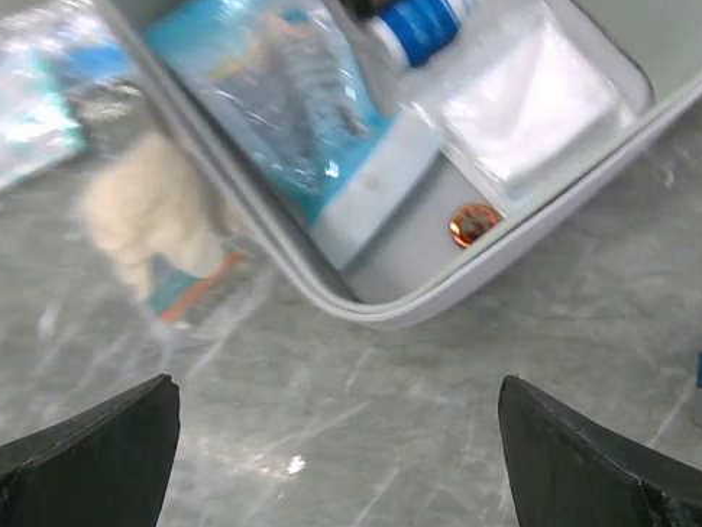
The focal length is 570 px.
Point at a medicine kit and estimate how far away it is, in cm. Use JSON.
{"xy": [397, 129], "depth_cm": 29.7}
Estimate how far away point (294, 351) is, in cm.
33.0
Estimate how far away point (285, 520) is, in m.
0.322
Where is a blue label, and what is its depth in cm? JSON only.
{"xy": [423, 20], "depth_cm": 29.9}
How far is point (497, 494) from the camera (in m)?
0.310
